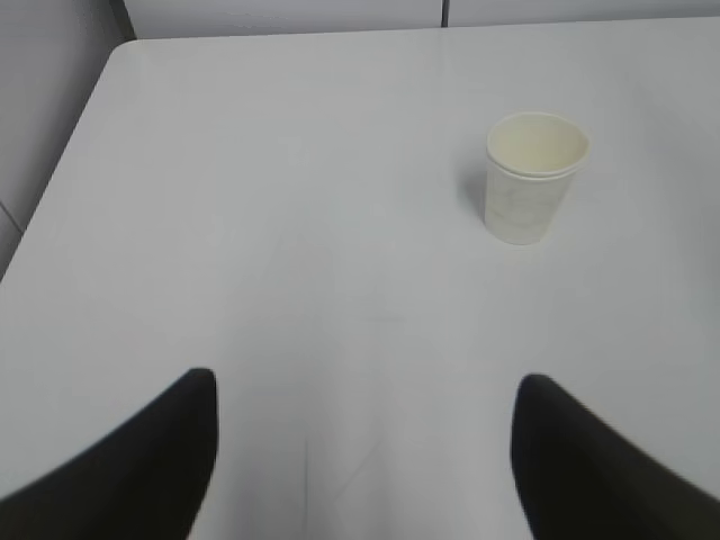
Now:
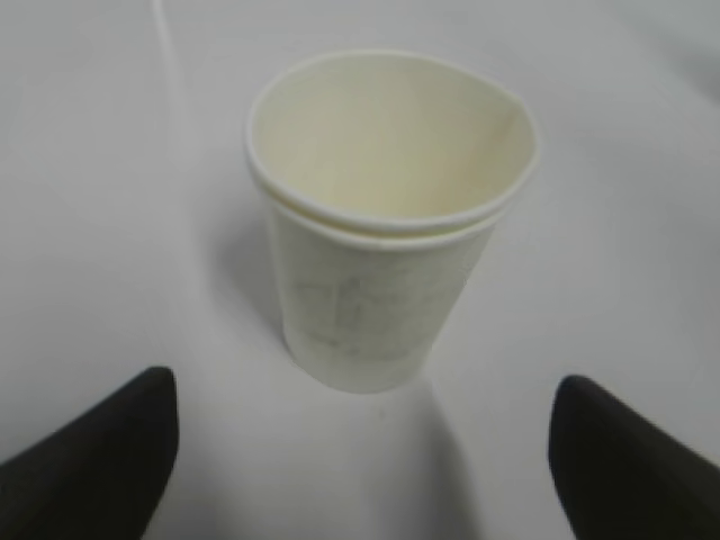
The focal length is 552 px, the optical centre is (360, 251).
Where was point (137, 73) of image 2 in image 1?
[436, 101]
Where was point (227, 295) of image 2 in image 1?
[465, 204]
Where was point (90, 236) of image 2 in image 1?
[416, 175]
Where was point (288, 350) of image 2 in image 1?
[485, 227]
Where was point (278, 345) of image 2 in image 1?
[481, 225]
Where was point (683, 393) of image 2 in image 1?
[650, 273]
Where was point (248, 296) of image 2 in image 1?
[473, 206]
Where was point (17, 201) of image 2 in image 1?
[389, 157]
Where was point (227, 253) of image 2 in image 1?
[467, 189]
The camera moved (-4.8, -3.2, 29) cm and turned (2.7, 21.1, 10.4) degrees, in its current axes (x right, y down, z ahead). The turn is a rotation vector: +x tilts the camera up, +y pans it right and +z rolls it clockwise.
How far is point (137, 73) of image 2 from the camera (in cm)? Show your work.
In image 1: (436, 101)
Lens distortion: small
Corrected for the turn = (436, 101) rotated by (-2.7, -21.1, -10.4) degrees = (204, 133)
Disparity in x = 204 − 137 = 67 px
Pixels from centre = 204 − 360 = -156 px
Depth = (focal length × move right − pixels from centre × move ahead) / disparity = (552 × (-4.8) − (-156) × 29) / 67 = (-2649.6 − (-4524)) / 67 = 1874.4 / 67 = 28.0 cm
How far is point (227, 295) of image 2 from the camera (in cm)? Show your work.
In image 1: (465, 204)
Lens distortion: small
Corrected for the turn = (465, 204) rotated by (-2.7, -21.1, -10.4) degrees = (253, 231)
Disparity in y = 231 − 295 = -64 px
Pixels from centre = 231 − 251 = -20 px
Depth = (focal length × move down − pixels from centre × move ahead) / disparity = (552 × (-3.2) − (-20) × 29) / (-64) = (-1766.4 − (-580)) / (-64) = -1186.4 / (-64) = 18.5 cm
